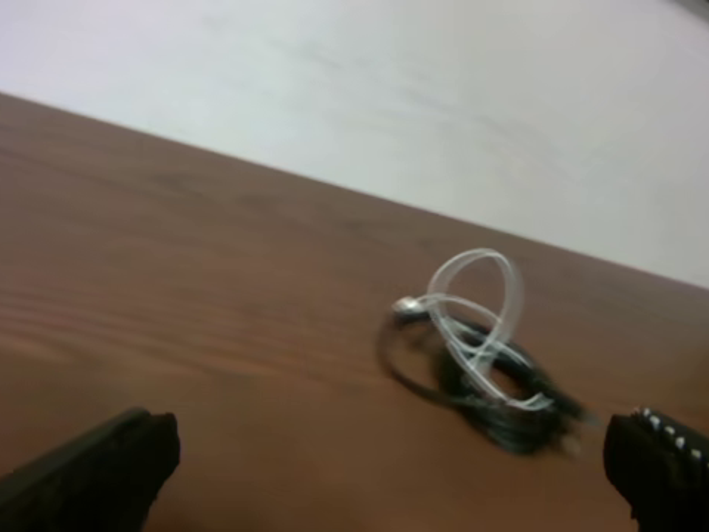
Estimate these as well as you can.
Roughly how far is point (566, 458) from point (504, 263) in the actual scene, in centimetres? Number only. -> 30.4
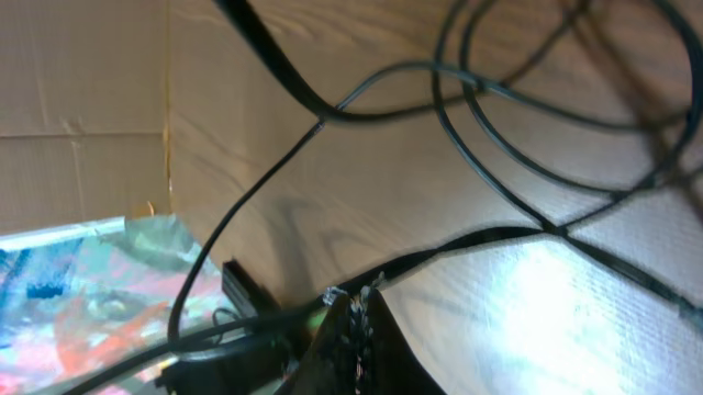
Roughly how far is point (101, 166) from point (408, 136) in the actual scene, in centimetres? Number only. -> 74.3
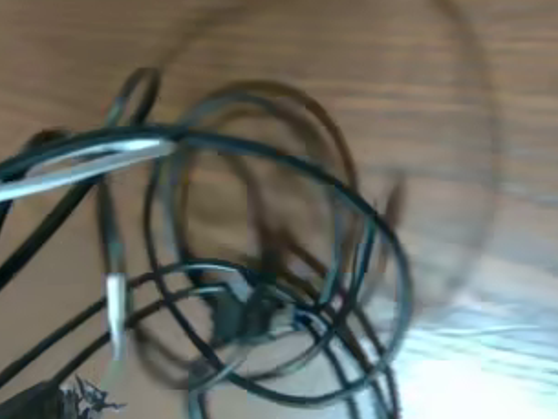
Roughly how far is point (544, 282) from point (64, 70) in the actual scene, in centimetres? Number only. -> 27.8
